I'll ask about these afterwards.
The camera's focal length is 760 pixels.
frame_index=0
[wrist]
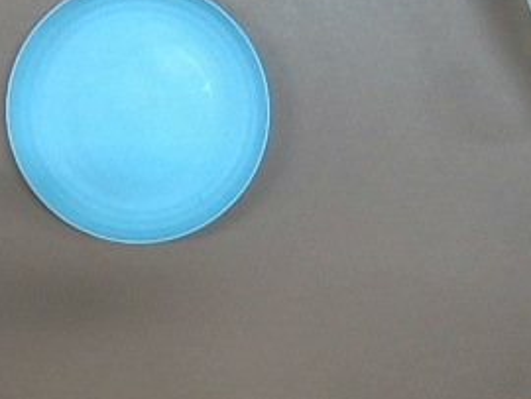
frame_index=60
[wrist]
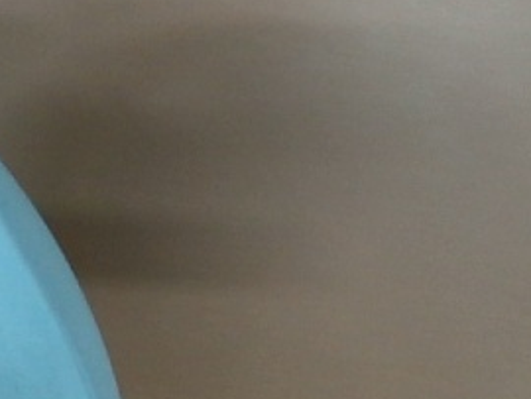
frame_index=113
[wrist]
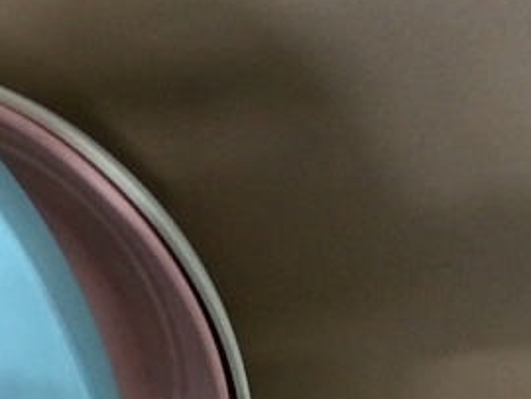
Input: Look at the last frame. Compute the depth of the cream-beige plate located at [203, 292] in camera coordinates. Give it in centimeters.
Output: approx. 19.2 centimeters
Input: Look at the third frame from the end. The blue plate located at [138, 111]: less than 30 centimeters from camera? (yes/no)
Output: no
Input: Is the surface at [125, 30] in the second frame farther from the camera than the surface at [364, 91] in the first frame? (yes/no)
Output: no
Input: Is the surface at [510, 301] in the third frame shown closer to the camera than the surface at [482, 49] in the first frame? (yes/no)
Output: yes
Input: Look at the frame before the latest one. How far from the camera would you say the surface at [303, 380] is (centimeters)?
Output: approx. 34.1 centimeters
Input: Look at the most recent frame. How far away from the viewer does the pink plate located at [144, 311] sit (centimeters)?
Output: approx. 20.4 centimeters
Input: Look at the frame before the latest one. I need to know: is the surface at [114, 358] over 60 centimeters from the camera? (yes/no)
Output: no
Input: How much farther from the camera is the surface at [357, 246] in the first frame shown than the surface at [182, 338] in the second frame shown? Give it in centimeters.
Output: 28.7 centimeters
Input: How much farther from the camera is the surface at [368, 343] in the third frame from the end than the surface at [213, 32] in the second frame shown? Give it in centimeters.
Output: 33.8 centimeters
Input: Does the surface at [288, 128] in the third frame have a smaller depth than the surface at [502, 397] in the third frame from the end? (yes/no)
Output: yes
